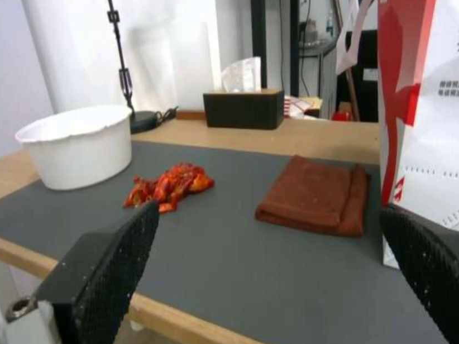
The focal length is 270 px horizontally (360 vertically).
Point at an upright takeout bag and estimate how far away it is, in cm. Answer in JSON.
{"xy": [456, 124], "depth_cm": 26.0}
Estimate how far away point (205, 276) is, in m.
0.34
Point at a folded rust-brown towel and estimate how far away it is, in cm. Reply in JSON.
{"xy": [314, 196], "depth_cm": 44.5}
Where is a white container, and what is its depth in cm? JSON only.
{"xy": [77, 143], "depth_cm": 53.9}
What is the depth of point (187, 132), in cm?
83.4
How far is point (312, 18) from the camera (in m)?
2.08
